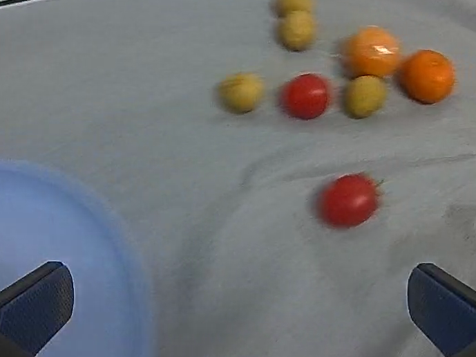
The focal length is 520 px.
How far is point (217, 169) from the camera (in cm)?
31.4
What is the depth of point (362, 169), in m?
0.32
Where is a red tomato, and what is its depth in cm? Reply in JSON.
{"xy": [349, 200], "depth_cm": 28.5}
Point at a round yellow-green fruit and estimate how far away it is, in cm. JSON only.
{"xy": [242, 91], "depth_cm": 33.0}
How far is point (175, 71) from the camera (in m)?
0.35
